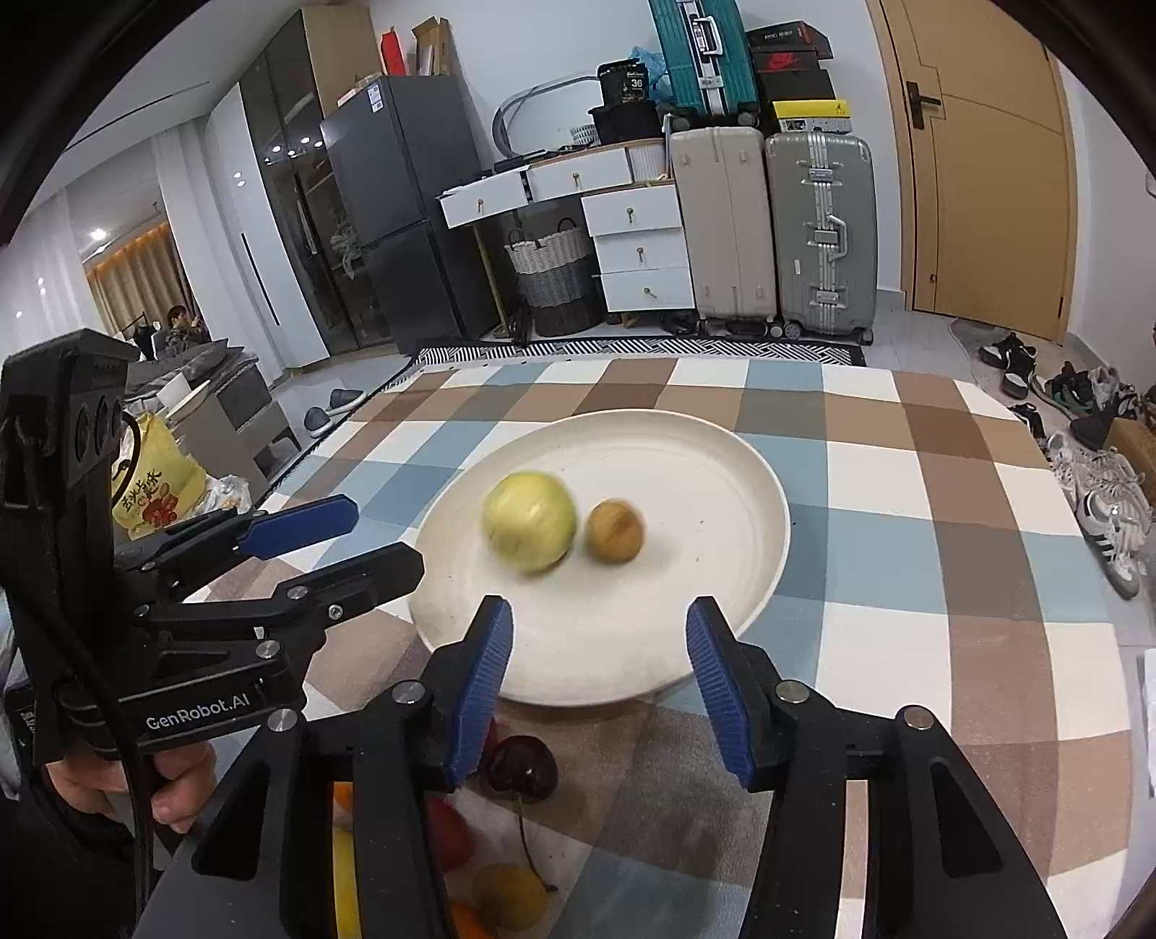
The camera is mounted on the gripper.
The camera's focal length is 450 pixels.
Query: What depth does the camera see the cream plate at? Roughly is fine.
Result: 20 cm or so.
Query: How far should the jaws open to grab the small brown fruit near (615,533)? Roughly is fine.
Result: The small brown fruit near (615,533): about 3 cm.
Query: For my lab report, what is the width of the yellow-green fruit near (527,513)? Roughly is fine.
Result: Roughly 5 cm.
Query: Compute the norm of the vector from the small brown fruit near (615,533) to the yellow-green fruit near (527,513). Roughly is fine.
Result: Roughly 4 cm.
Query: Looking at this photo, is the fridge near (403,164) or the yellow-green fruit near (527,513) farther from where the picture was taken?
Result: It would be the fridge.
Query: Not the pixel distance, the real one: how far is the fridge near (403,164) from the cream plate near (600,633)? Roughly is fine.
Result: The distance is about 202 cm.
